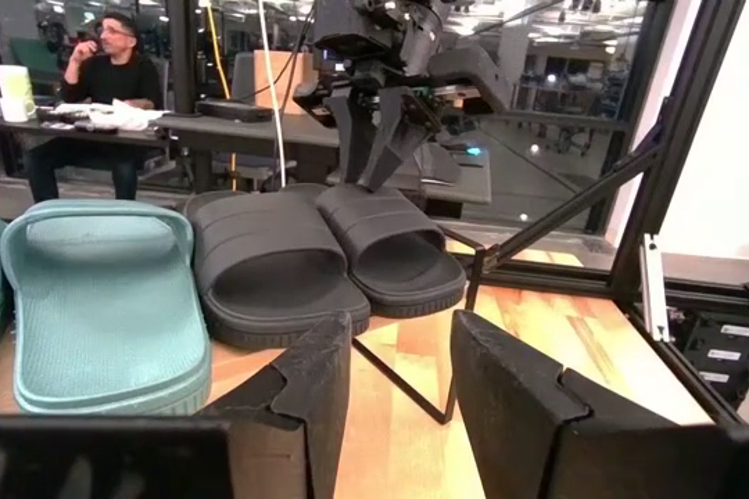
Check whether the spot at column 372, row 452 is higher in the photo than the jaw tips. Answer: no
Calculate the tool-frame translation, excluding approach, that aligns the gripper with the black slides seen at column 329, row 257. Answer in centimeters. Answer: left: 3.2, then down: 4.4
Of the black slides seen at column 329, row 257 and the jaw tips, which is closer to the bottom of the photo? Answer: the jaw tips
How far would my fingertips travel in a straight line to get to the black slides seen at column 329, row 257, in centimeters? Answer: 18.0
